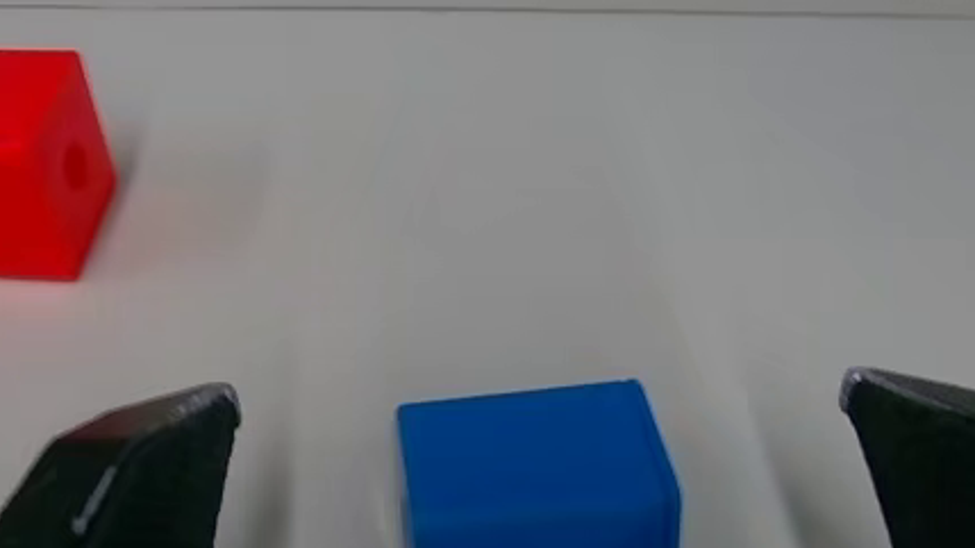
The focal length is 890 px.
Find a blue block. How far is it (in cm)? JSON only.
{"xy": [544, 490], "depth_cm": 9.9}
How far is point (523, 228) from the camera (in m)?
0.17
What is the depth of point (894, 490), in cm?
9.6
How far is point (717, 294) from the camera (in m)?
0.16
